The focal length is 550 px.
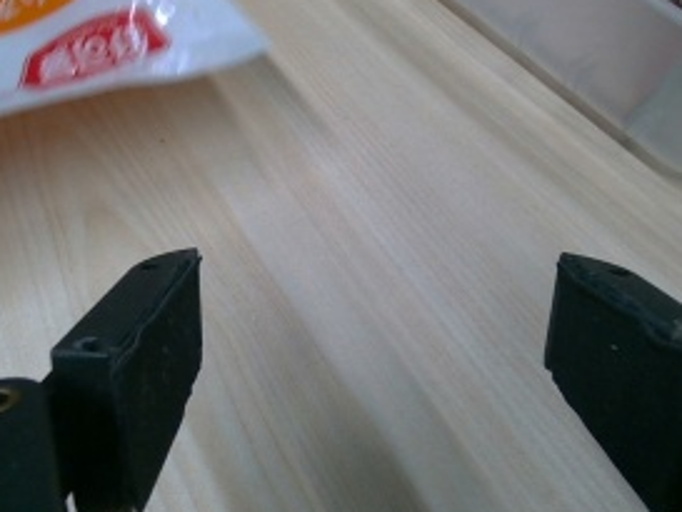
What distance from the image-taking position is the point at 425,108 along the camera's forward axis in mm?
189

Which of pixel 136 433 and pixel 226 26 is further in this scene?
pixel 226 26

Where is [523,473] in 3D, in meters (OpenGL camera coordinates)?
(0.044, -0.053, -0.134)

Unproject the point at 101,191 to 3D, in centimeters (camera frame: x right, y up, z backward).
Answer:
(-7.9, 2.1, -17.4)

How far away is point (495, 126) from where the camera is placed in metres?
0.185

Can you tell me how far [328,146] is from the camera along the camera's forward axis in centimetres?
18.2

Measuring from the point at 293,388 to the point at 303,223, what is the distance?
5.1cm

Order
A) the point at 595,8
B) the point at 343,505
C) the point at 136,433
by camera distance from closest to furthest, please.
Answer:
1. the point at 136,433
2. the point at 343,505
3. the point at 595,8

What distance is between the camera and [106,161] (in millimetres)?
180

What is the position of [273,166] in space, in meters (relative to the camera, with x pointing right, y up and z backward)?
(-0.022, 0.030, -0.178)

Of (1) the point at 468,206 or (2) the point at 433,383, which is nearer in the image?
(2) the point at 433,383

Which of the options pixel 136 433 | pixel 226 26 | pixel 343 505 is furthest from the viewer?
pixel 226 26

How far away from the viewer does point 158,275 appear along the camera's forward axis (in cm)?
8.6

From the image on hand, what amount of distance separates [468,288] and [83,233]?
0.118m

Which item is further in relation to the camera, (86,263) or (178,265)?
(86,263)

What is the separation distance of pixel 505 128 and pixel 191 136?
0.107 meters

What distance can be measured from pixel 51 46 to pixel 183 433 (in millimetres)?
125

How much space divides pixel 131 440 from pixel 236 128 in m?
0.137

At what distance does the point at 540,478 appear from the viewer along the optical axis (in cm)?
13.3

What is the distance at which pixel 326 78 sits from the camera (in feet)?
0.645

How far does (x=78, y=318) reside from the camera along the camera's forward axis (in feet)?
0.503

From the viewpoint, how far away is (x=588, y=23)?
0.525ft

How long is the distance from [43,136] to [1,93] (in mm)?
33
